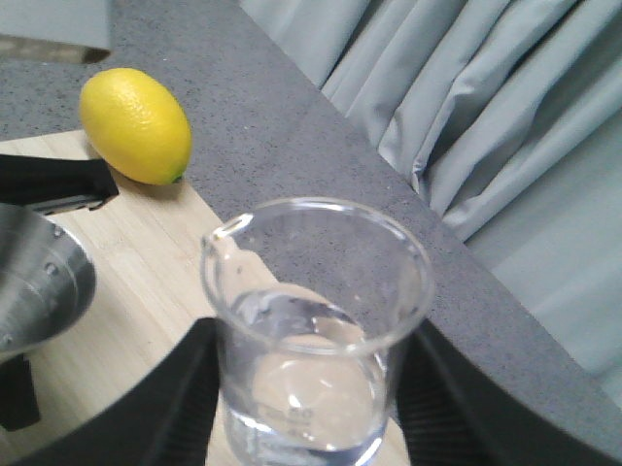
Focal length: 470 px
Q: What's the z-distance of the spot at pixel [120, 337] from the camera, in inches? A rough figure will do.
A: approximately 10in
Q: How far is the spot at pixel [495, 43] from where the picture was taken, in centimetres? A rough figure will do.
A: approximately 50cm
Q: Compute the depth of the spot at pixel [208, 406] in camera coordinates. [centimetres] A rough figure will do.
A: approximately 10cm
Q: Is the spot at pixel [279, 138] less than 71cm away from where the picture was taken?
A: yes
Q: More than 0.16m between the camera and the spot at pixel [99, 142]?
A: yes
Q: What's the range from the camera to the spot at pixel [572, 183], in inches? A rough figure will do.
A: approximately 21in
